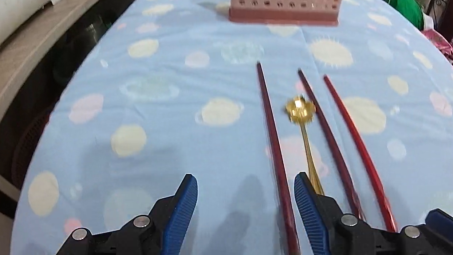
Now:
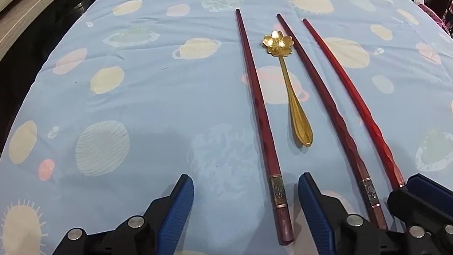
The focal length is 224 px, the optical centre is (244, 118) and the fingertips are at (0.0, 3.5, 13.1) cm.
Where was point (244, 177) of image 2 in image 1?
[267, 251]
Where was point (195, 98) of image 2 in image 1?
[221, 173]
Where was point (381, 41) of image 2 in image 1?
[398, 97]
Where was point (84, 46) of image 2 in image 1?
[100, 92]
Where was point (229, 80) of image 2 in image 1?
[254, 153]
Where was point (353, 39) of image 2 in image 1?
[371, 98]
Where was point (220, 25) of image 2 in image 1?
[242, 82]
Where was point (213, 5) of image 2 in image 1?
[234, 55]
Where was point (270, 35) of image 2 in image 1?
[293, 102]
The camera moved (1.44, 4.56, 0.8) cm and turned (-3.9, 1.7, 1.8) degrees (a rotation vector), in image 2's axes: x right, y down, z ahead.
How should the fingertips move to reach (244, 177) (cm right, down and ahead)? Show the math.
Match in image 1: (267, 251)
Lens distortion: too large to triangulate
Estimated depth ≈ 12.8 cm
Right of the camera = (x − centre x) × depth ÷ focal length = (244 − 244) × 12.8 ÷ 224 = 0.0 cm
Down from the camera = (y − centre y) × depth ÷ focal length = (177 − 118) × 12.8 ÷ 224 = 3.4 cm
Offset = (right, down, depth) − fingertips = (0.0, 3.4, 12.8) − (0.0, 3.5, 13.1) = (0.0, -0.1, -0.3) cm
Between the fingers? yes
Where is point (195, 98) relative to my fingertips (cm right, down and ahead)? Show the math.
Match in image 1: (221, 173)
Lens distortion: small
With the camera's turn undone = (221, 173) rotated by (3.9, -1.7, -1.8) degrees = (216, 158)
Shift in y = 158 − 98 = 60 px
Pixels from centre = 158 − 118 = 40 px
Depth = (focal length × move down − pixels from centre × move ahead) ÷ shift = (224 × 4.56 − 40 × 0.8) ÷ 60 = (1021.44 − 32) ÷ 60 = 989.44 ÷ 60 = 16.5 cm
Right of the camera = (x − centre x) × depth ÷ focal length = (195 − 244) × 16.5 ÷ 224 = -3.6 cm
Down from the camera = (y − centre y) × depth ÷ focal length = (98 − 118) × 16.5 ÷ 224 = -1.5 cm
Offset = (right, down, depth) − fingertips = (-3.6, -1.5, 16.5) − (0.0, 3.5, 13.1) = (-3.6, -5.0, 3.4) cm
Between the fingers? no
